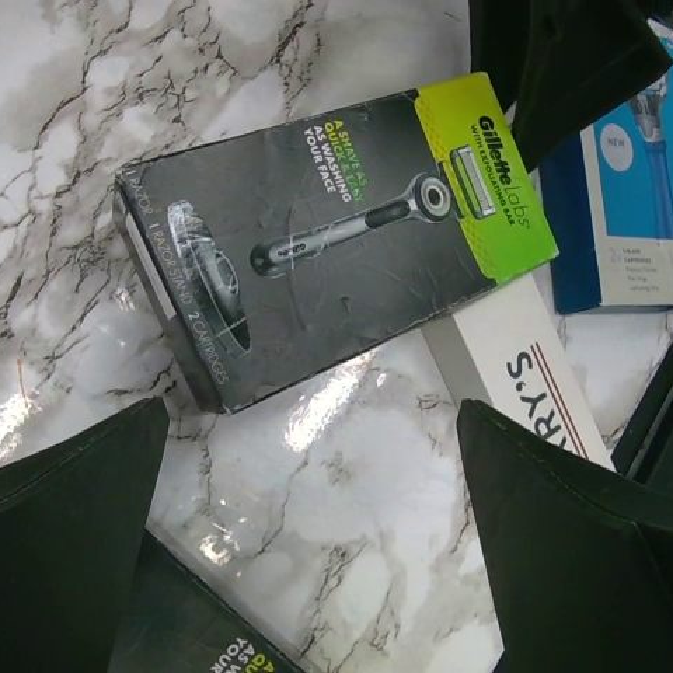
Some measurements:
* **the black box seen at [317, 253] ahead of fingertips along the approach axis (m):** 0.085
